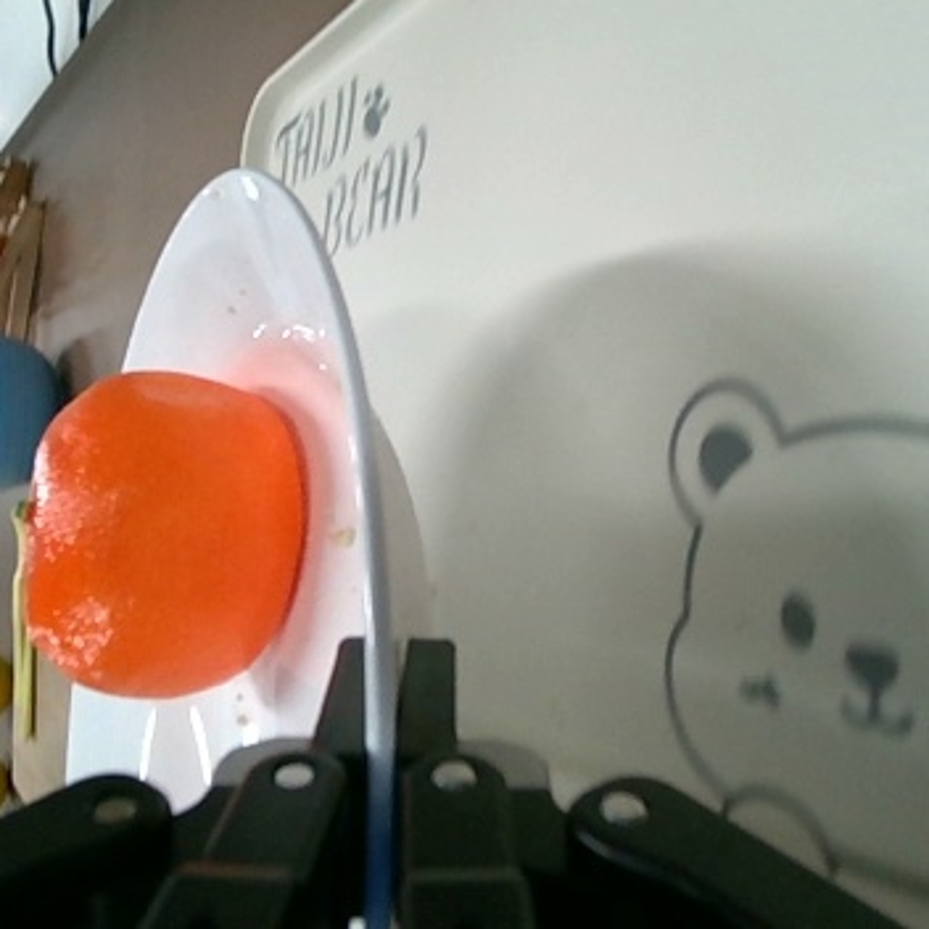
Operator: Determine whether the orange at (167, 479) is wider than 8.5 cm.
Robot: No
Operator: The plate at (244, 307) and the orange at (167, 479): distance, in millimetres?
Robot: 46 mm
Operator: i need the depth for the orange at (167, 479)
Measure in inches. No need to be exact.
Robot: 8 in
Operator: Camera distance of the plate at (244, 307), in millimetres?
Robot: 231 mm
